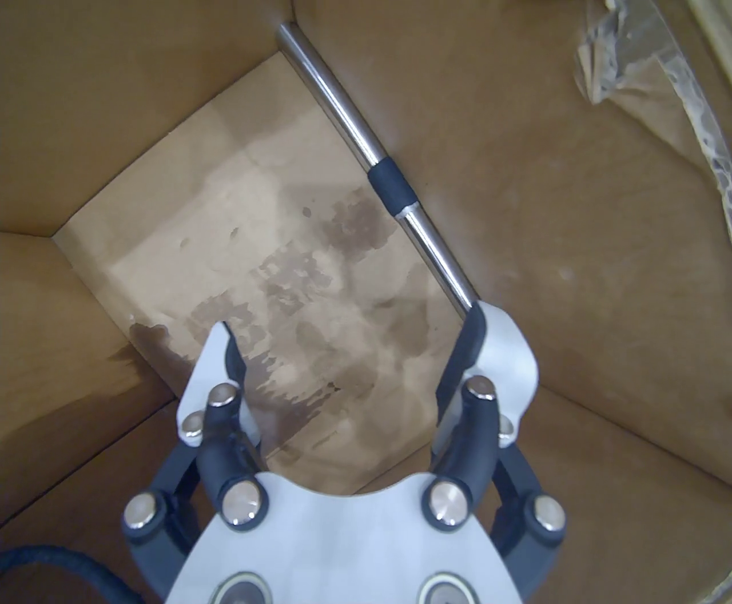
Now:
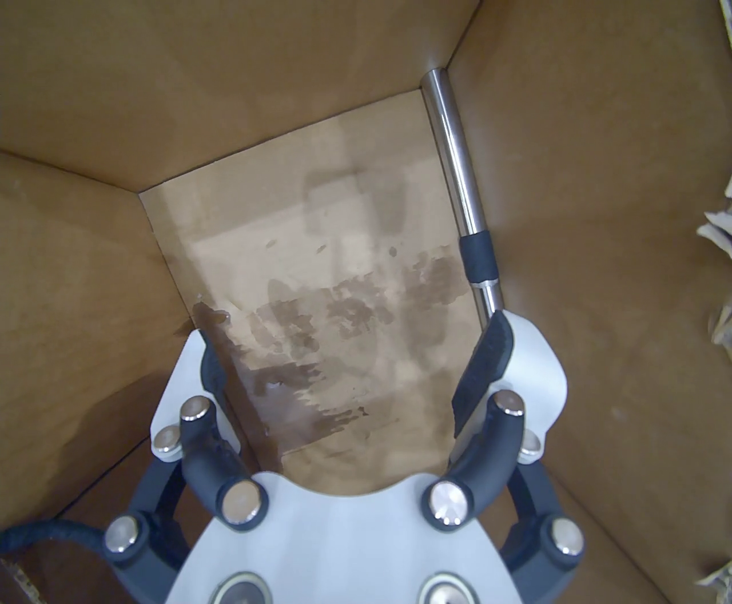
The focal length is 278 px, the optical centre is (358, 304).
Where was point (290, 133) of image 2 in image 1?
[171, 132]
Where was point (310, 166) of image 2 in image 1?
[199, 156]
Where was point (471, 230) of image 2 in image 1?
[372, 161]
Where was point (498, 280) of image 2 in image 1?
[419, 202]
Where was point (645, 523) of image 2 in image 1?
[650, 393]
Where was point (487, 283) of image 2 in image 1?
[408, 210]
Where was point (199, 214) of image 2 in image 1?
[109, 237]
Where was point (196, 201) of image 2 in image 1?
[103, 226]
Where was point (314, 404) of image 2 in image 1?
[280, 394]
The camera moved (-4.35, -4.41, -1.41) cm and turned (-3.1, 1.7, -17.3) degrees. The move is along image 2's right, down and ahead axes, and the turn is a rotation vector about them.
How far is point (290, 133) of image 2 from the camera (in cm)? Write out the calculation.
Match in image 1: (171, 132)
Lens distortion: too large to triangulate
Depth by eye ≈ 18.3 cm
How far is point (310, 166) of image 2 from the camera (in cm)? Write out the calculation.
Match in image 1: (199, 156)
Lens distortion: too large to triangulate
Depth by eye ≈ 18.6 cm
